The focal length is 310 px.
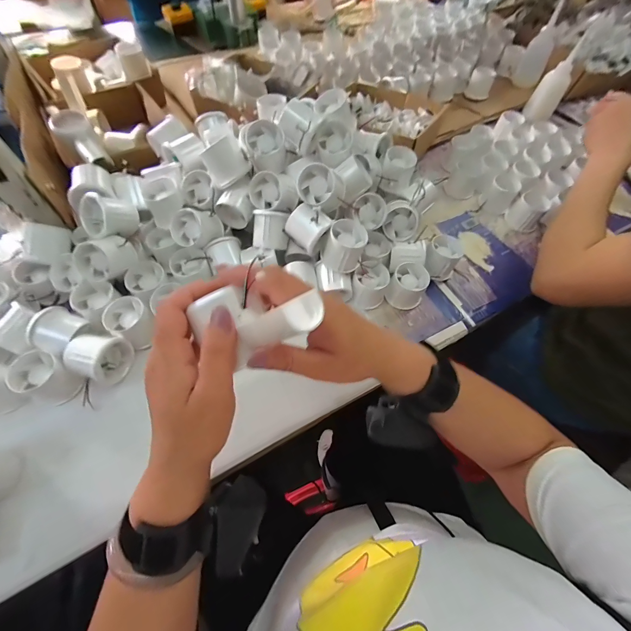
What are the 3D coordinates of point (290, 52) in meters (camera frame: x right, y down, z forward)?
(-0.061, -0.637, 0.742)

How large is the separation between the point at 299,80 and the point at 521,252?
575 millimetres

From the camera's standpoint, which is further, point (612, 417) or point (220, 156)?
point (612, 417)

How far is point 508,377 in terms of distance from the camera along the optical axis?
0.64 meters

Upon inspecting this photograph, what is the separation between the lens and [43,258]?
40.6cm

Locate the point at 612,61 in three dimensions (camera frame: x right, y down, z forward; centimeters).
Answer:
(71.6, -61.3, 73.7)

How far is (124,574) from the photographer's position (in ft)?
0.67

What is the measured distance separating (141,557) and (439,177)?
72.9 cm

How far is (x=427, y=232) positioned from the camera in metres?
0.56

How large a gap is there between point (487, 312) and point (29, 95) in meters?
0.93

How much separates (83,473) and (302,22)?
1270mm

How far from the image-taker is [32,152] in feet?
1.50

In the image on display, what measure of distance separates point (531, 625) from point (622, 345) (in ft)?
1.51

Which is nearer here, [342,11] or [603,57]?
[603,57]

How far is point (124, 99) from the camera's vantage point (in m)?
0.65

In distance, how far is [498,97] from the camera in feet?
2.60

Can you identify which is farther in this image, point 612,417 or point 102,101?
point 102,101

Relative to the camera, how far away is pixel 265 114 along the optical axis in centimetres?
54.3

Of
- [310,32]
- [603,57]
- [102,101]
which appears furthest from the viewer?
[310,32]

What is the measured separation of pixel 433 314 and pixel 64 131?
0.65 meters

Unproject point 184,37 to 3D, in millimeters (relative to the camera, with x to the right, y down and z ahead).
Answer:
(-382, -812, 891)

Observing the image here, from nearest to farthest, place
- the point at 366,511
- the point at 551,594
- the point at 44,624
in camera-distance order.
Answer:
1. the point at 551,594
2. the point at 366,511
3. the point at 44,624

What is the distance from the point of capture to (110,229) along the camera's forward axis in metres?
0.41
